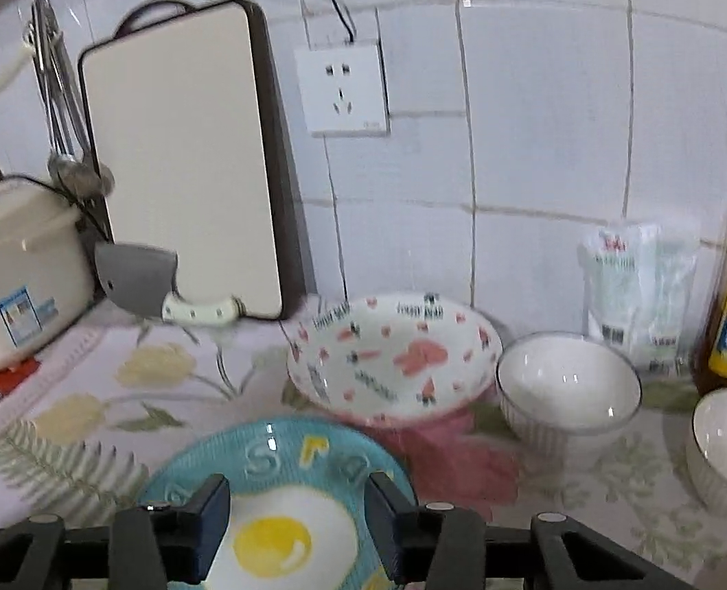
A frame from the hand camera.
Prompt: Give an estimate of the distance between point (x=341, y=144) and point (x=412, y=473). Measure in meters.
Response: 0.325 meters

Prompt: Find the distance between point (x=239, y=55) and the camera. Measure in meters.
Response: 0.468 meters

Prompt: At what distance from the camera does point (x=341, y=144) appear? Measure in meters.
Response: 0.510 meters

Prompt: Depth comparison between point (x=191, y=372) and point (x=412, y=473): which is farther?
Response: point (x=191, y=372)

Prompt: If you measured straight from point (x=73, y=511) to point (x=3, y=407) with a ruler, what would you get? Measure in meters.
Response: 0.230 meters

